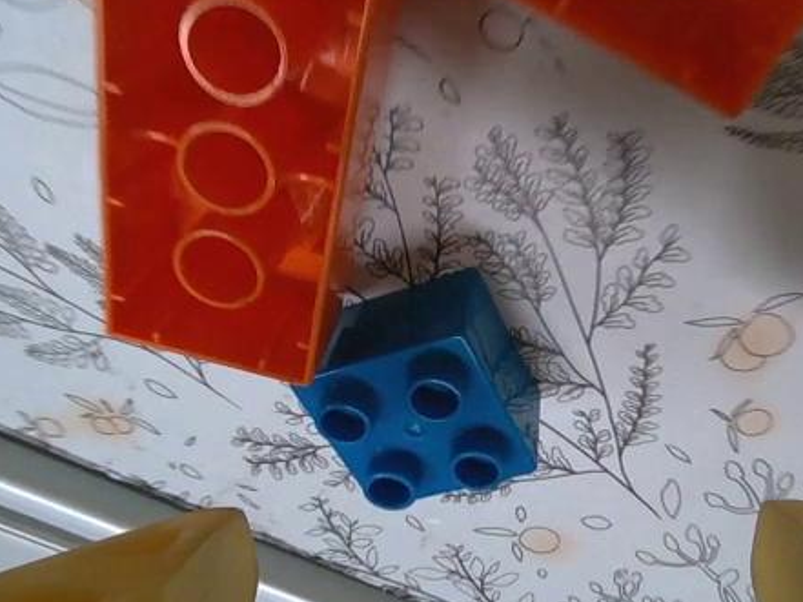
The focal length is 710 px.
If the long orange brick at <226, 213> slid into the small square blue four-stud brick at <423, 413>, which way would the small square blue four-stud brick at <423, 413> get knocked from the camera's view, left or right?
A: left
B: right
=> B
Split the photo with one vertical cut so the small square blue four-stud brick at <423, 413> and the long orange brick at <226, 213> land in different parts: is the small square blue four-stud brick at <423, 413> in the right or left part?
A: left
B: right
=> B
